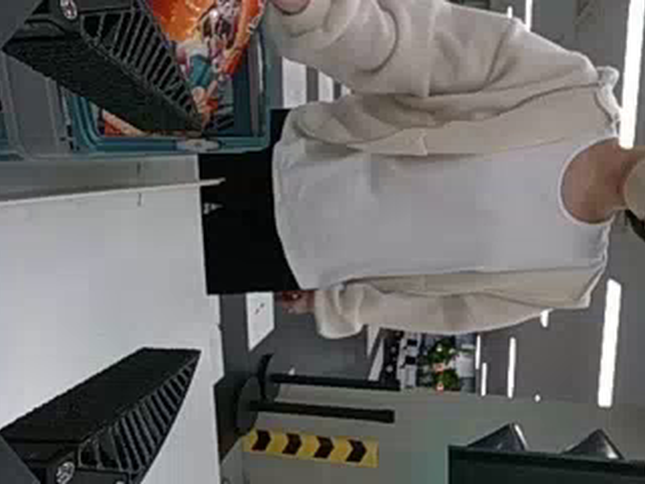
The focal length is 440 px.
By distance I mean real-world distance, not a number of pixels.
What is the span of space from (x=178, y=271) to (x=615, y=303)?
4129 mm

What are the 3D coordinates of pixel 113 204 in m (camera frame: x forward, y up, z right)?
(0.515, 0.043, -0.237)

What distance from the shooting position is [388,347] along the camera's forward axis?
32.756 ft

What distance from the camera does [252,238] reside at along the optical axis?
0.877 m

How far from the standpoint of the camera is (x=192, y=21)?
370 millimetres

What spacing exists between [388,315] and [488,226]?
0.274 meters

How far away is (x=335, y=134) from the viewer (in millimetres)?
769

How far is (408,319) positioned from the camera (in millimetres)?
869

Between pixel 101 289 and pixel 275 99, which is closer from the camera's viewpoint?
pixel 101 289

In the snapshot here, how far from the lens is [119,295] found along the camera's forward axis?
0.527 m

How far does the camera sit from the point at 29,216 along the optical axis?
16.21 inches

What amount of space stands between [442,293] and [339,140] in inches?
13.76

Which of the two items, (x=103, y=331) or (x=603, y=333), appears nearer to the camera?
(x=103, y=331)

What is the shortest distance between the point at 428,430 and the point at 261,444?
102.1 cm

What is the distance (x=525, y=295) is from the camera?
2.594 ft

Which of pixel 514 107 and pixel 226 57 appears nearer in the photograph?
pixel 226 57

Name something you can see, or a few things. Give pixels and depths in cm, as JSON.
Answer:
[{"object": "orange bag", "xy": [214, 47], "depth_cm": 40.6}]

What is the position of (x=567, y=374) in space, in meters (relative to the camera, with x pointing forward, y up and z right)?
(4.970, -1.574, 2.910)
